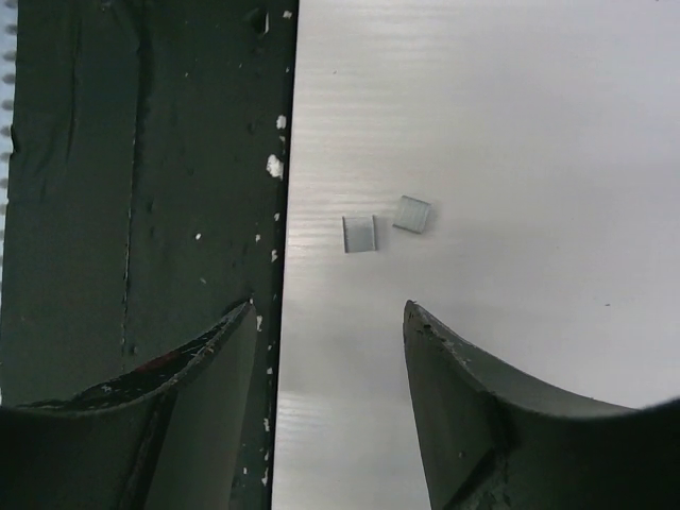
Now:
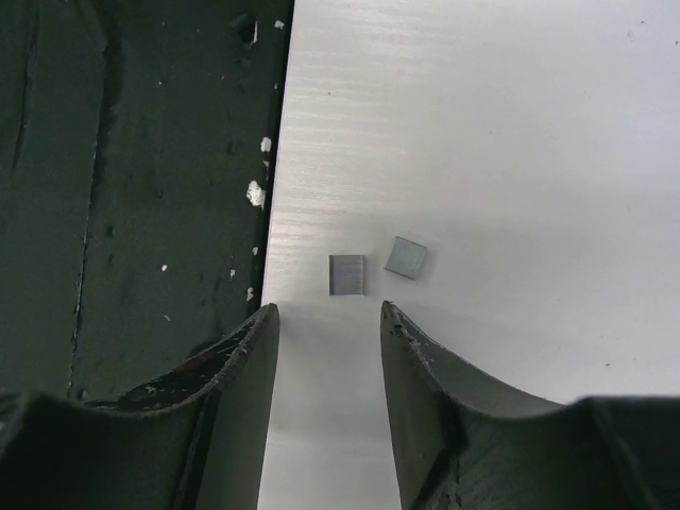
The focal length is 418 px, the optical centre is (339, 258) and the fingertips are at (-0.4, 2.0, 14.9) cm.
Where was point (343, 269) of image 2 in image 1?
[356, 228]
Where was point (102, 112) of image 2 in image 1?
[138, 103]
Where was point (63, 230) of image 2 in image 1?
[110, 207]
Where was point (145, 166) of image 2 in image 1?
[177, 147]
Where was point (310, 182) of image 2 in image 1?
[323, 153]
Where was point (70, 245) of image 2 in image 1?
[117, 221]
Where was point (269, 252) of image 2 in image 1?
[289, 217]
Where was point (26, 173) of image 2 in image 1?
[77, 161]
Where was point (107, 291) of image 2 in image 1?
[151, 259]
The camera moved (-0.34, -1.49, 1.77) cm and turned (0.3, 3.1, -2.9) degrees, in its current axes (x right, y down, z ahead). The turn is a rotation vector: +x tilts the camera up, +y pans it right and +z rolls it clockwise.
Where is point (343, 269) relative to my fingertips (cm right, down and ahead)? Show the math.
Same point in image 1: (356, 228)
Lens distortion: small
Corrected for the turn = (356, 228) rotated by (-0.3, -3.1, 2.9) degrees = (335, 231)
Shift in y = 231 - 269 = -38 px
Pixels from centre = 231 - 258 = -27 px
Depth = (focal length × move down - pixels from centre × move ahead) / shift = (418 × (-1.49) - (-27) × 1.77) / (-38) = (-622.82 - (-47.79)) / (-38) = -575.03 / (-38) = 15.1 cm
Right of the camera = (x - centre x) × depth / focal length = (343 - 339) × 15.1 / 418 = 0.1 cm
Down from the camera = (y - centre y) × depth / focal length = (269 - 258) × 15.1 / 418 = 0.4 cm
From the fingertips = (right, down, depth) - fingertips = (0.1, 0.4, 15.1) - (-0.4, 2.0, 14.9) = (0.5, -1.6, 0.2) cm
If I closed now, would that point be between the fingertips? maybe
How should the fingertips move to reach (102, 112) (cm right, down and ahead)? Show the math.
Same point in image 1: (138, 103)
Lens distortion: small
Corrected for the turn = (138, 103) rotated by (-0.3, -3.1, 2.9) degrees = (118, 90)
Shift in y = 90 - 112 = -22 px
Pixels from centre = 90 - 258 = -168 px
Depth = (focal length × move down - pixels from centre × move ahead) / shift = (418 × (-1.49) - (-168) × 1.77) / (-22) = (-622.82 - (-297.36)) / (-22) = -325.46 / (-22) = 14.8 cm
Right of the camera ≈ -8.5 cm
Down from the camera ≈ -5.3 cm
From the fingertips = (right, down, depth) - fingertips = (-8.5, -5.3, 14.8) - (-0.4, 2.0, 14.9) = (-8.1, -7.3, -0.1) cm
If I closed now, would that point be between the fingertips? no
